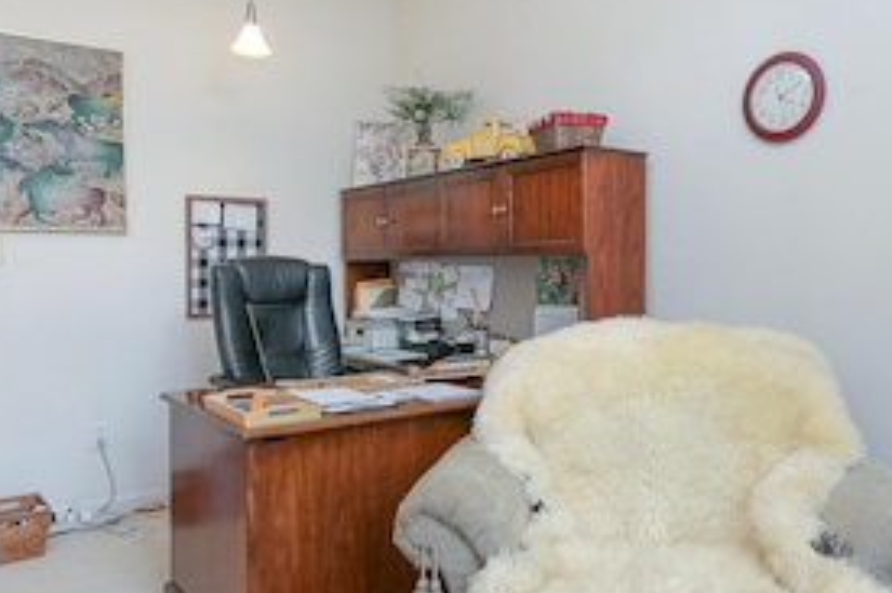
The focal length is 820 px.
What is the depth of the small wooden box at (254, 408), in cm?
226.0
